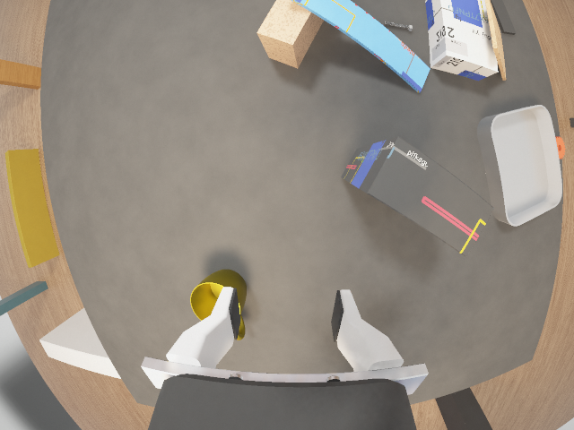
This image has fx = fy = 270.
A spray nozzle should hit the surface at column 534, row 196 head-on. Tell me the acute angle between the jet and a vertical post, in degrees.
0
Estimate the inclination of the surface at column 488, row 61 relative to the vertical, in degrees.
90
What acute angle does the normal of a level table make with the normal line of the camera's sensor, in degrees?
13
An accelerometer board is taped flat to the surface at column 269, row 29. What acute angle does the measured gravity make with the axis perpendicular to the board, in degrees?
0
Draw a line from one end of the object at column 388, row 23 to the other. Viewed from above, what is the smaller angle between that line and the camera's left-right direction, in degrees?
4
